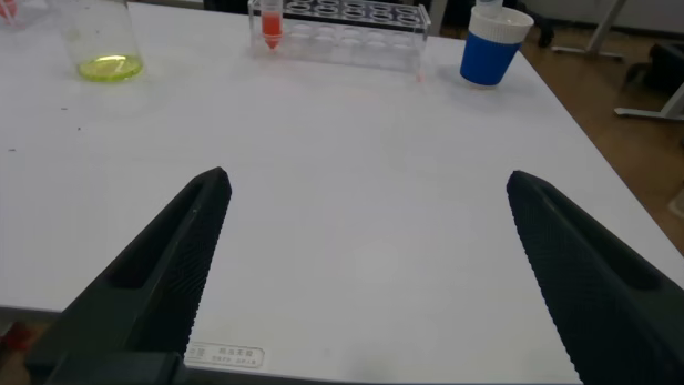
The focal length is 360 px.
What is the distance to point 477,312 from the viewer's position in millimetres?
250

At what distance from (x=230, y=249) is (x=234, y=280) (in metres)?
0.028

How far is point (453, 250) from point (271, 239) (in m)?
0.146

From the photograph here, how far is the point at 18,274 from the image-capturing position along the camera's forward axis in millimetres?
239

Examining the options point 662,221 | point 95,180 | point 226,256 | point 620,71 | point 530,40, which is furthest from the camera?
point 530,40

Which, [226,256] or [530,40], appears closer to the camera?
[226,256]

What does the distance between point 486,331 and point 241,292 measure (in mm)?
168

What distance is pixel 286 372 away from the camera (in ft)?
0.684

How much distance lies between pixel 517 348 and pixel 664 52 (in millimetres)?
2875

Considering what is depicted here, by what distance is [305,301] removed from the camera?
24.4cm

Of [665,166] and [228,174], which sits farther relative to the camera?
[665,166]

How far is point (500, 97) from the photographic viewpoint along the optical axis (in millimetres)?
495

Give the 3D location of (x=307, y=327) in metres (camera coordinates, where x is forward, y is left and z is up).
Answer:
(0.231, 0.022, -0.087)

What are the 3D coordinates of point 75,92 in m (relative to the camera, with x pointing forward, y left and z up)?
(0.405, 0.302, 0.113)

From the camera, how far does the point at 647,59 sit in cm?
280.2

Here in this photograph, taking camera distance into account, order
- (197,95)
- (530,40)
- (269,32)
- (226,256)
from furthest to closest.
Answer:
(530,40) > (269,32) > (197,95) > (226,256)

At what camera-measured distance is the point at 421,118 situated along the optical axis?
43.7 centimetres

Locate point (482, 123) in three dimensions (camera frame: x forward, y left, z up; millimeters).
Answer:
(441, -173, 84)

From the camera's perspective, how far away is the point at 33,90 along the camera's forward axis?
15.79 inches

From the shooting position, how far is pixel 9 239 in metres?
0.257

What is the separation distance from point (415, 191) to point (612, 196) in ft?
0.677

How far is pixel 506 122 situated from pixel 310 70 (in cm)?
26.6

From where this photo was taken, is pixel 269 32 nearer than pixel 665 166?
Yes
